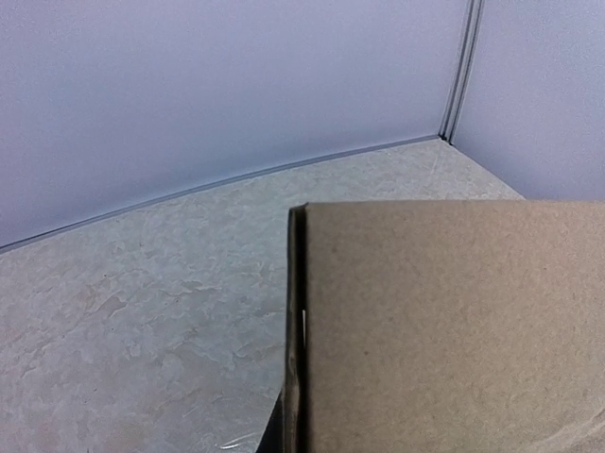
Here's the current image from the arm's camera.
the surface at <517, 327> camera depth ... 5.0 centimeters
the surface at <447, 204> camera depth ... 6.1 centimeters
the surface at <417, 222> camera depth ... 5.9 centimeters
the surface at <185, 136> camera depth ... 53.3 centimeters
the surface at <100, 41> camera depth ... 36.7 centimeters
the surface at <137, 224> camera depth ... 49.4 centimeters
